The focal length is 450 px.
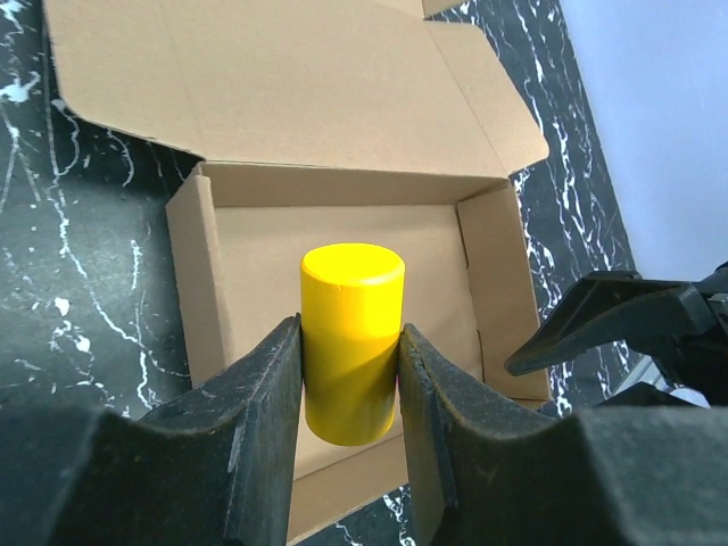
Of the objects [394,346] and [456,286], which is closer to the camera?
[394,346]

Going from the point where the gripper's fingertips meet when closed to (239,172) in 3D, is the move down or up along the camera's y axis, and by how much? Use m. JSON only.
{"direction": "up", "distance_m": 0.073}

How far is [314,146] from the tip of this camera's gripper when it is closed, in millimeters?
146

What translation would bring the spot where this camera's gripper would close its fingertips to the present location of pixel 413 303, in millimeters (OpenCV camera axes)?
(49, 3, 213)

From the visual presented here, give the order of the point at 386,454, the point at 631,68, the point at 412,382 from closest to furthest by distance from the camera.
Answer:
the point at 412,382 → the point at 386,454 → the point at 631,68

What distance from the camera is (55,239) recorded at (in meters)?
0.223

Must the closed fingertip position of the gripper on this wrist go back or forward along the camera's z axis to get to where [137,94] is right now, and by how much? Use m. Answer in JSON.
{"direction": "forward", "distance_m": 0.053}

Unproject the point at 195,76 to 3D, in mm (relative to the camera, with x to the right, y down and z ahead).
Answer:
(-84, -104, 232)

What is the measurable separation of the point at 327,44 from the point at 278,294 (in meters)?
0.178

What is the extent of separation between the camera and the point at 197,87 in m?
0.229

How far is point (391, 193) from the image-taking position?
0.333 m

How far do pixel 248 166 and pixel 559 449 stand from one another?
215 mm

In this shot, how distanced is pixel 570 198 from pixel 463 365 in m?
0.288

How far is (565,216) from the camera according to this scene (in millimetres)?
534

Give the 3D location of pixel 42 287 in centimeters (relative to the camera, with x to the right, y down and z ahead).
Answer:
(-15.4, 0.6, 21.7)

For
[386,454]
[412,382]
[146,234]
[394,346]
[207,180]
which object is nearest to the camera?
[412,382]

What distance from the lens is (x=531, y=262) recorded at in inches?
18.77

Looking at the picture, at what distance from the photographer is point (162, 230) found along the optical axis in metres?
0.255

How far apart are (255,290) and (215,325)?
0.072 meters

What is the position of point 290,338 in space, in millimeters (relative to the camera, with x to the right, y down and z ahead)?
(-18, 17, 123)

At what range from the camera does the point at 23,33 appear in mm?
226

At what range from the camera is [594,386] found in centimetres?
52.2

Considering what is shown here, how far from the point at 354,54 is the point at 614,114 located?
1.617 ft

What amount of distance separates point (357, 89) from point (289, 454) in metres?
0.261

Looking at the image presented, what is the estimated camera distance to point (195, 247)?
0.729ft

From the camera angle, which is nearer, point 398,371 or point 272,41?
point 398,371

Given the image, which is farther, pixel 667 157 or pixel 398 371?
pixel 667 157
